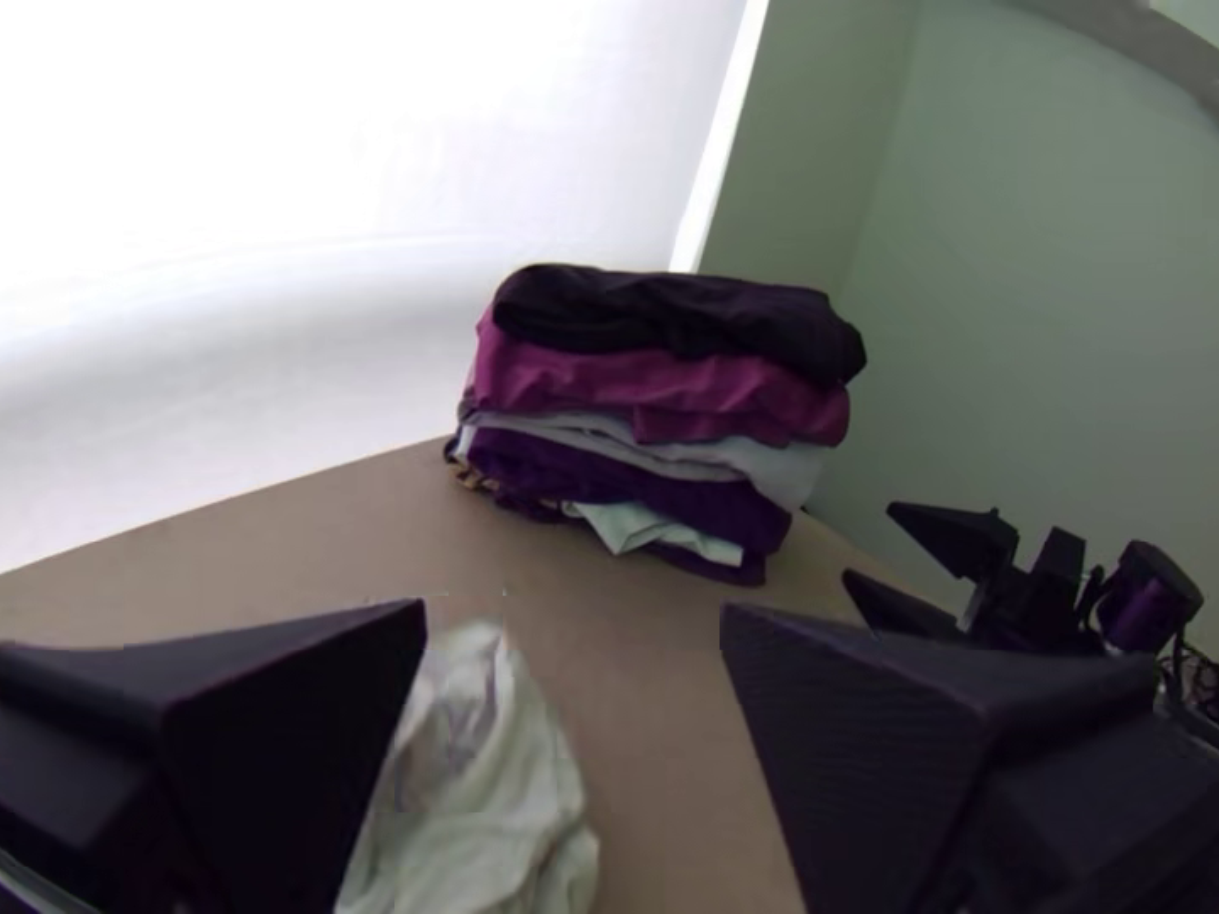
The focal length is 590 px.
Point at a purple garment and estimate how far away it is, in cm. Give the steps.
Position in the image: (546, 471)
Opposite edges: (469, 451), (788, 526)
Apparent span = sqrt((788 - 469)^2 + (526 - 451)^2) = 328 px
True span: about 29.3 cm
Depth = focal length * true span / apparent span = 590 * 29.3 / 328 = 52.7 cm
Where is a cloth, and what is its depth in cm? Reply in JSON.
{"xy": [579, 308], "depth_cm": 46.1}
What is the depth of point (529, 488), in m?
0.500
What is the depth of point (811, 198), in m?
1.131
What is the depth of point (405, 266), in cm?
59.3
